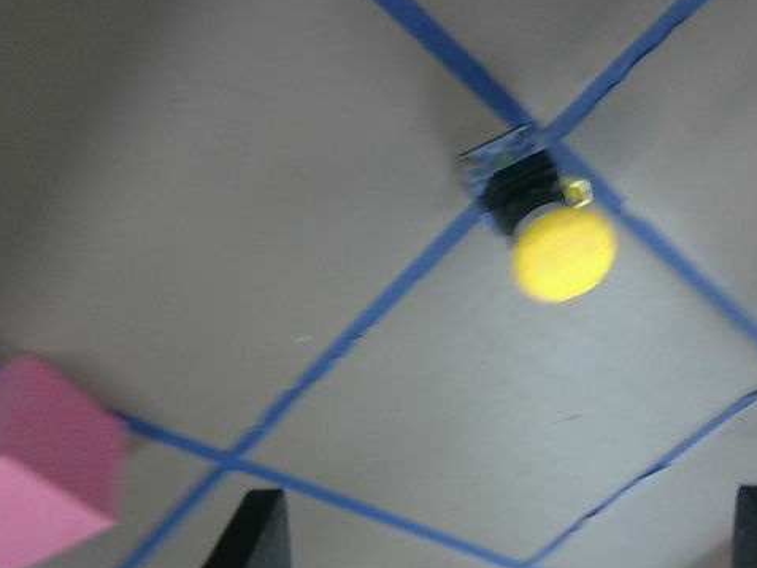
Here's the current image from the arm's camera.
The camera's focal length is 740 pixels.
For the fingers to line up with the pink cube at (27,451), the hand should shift 6.9 in left.
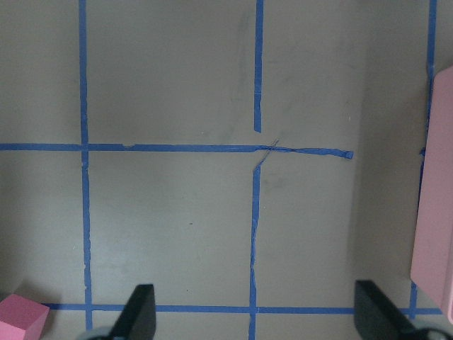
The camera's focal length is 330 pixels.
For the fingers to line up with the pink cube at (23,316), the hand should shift 11.5 in left.
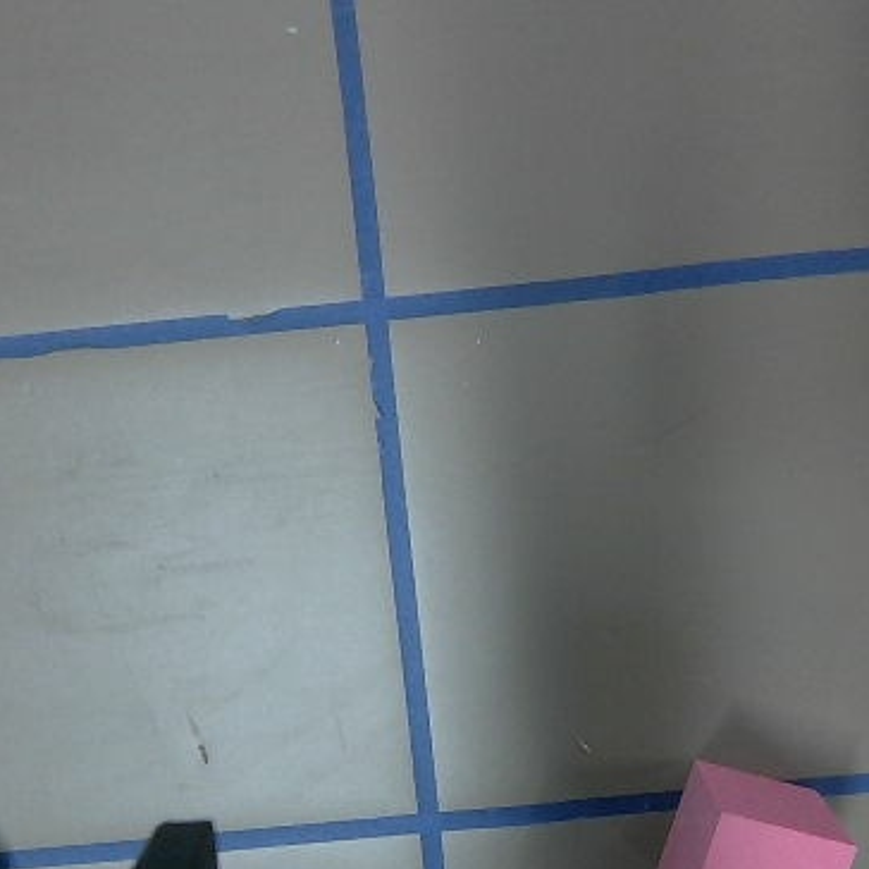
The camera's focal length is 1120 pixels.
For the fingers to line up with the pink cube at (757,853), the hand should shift 3.9 in right.
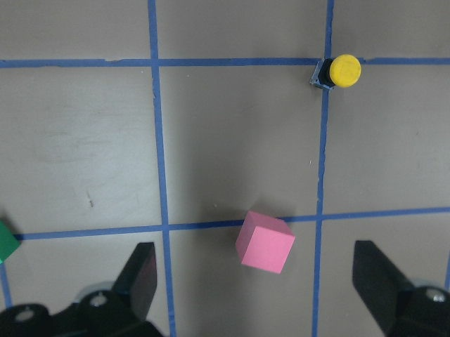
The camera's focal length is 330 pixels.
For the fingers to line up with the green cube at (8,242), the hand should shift 12.6 in left.
